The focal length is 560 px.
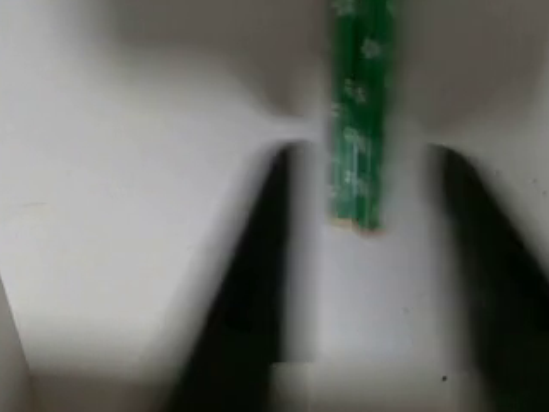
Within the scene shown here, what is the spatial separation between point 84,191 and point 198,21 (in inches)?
2.33

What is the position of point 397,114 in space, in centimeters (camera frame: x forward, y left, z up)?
(13.2, -2.9, 2.2)

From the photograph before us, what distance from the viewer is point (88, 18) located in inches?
5.12

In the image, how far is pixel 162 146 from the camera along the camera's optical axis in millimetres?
147

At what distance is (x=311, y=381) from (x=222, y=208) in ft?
0.23

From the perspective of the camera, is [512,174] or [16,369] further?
[16,369]

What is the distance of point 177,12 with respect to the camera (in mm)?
127

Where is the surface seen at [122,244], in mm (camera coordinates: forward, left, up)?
(167, 43, -11)

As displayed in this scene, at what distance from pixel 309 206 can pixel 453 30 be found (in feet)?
0.19

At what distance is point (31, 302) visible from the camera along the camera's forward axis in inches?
7.32

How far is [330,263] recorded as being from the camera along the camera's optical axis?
16.0cm

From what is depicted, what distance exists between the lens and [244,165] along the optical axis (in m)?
0.15

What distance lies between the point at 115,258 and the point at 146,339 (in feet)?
0.11

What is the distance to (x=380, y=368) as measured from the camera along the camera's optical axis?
180 mm

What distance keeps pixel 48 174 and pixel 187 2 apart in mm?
63

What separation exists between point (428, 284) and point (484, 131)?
50mm

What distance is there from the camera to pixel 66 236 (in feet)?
0.55

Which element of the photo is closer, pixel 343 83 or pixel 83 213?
pixel 343 83

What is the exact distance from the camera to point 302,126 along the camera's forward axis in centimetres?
13.8

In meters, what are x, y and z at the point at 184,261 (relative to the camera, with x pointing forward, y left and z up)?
(0.168, 0.026, -0.016)

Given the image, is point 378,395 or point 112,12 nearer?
point 112,12
